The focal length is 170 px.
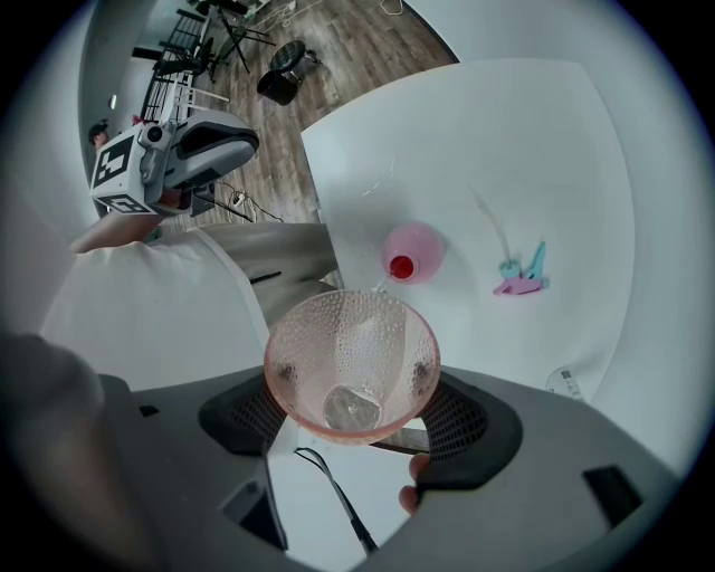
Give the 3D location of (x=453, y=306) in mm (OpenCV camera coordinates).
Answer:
(170, 39, 265)

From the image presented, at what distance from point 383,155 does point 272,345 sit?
30.4 cm

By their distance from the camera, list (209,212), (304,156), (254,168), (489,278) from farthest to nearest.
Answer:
(209,212)
(254,168)
(304,156)
(489,278)

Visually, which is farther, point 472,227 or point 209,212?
point 209,212

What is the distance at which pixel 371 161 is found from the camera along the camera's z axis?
0.815 feet

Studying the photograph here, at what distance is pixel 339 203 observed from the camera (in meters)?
0.30

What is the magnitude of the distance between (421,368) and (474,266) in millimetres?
230

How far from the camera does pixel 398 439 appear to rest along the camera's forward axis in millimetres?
1468

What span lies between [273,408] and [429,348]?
81 mm

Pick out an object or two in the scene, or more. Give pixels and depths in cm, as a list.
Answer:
- pink container [412,251]: 13.9 cm

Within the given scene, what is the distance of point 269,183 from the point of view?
4.278 ft

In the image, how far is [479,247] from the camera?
0.723ft

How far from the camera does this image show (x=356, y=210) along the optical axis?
287 millimetres

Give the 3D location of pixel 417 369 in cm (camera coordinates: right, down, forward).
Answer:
(3.4, 4.5, 8.1)

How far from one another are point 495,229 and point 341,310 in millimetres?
259

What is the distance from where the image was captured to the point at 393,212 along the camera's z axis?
0.26 m

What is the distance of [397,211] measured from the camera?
0.26 meters

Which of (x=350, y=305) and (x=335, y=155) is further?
(x=335, y=155)
